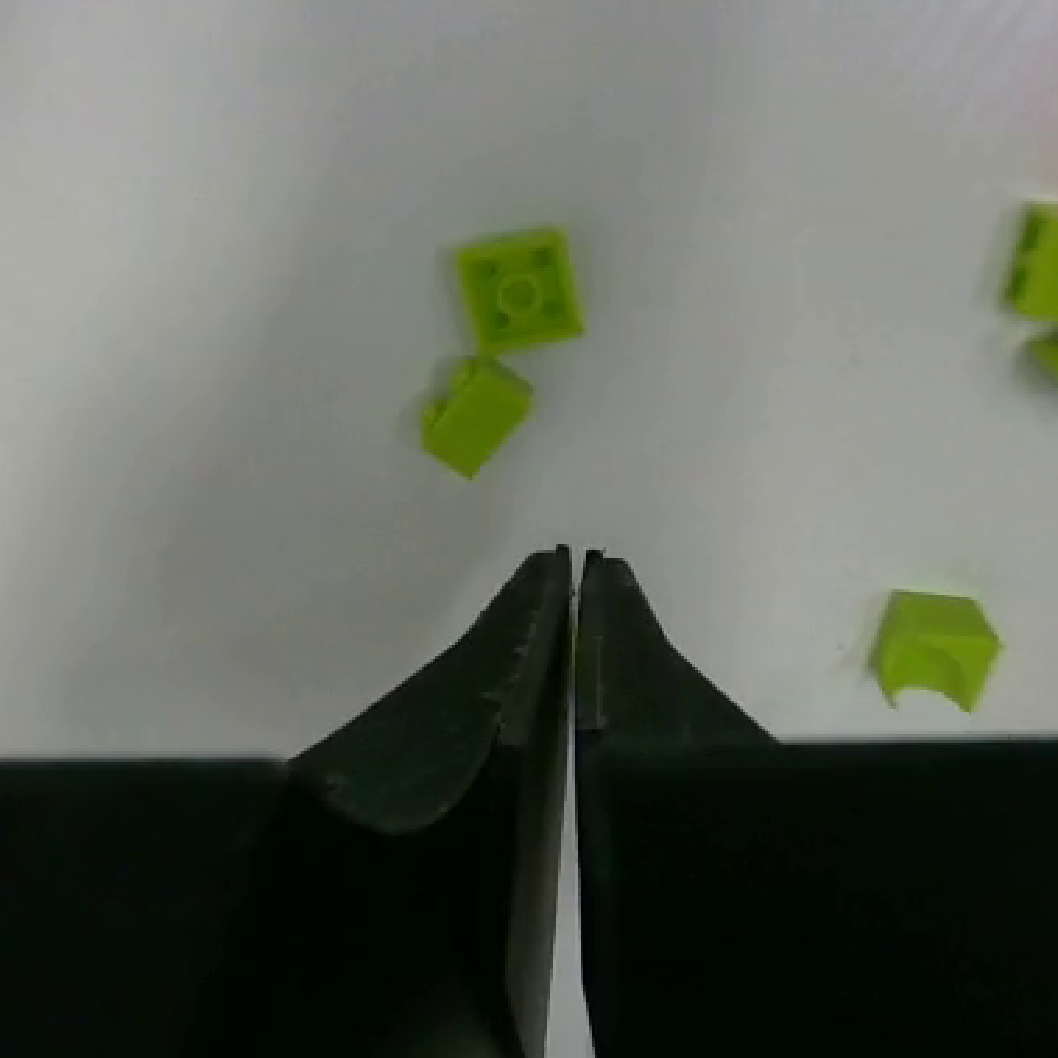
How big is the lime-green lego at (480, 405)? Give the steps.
Physical size ≈ 1.7 cm
Edges: (440, 460), (507, 371)
Size in the image = √((507 - 440)² + (460 - 371)²) = 111 px
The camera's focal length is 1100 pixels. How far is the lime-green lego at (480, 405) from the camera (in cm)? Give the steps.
Distance = focal length × physical size / size in the image = 1100 × 1.7 / 111 = 16.8 cm
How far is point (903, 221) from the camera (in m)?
0.159
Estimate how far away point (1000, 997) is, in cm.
2.9
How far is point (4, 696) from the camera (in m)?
0.182
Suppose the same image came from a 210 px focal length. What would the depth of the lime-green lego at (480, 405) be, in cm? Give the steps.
Distance = focal length × physical size / size in the image = 210 × 1.7 / 111 = 3.2 cm
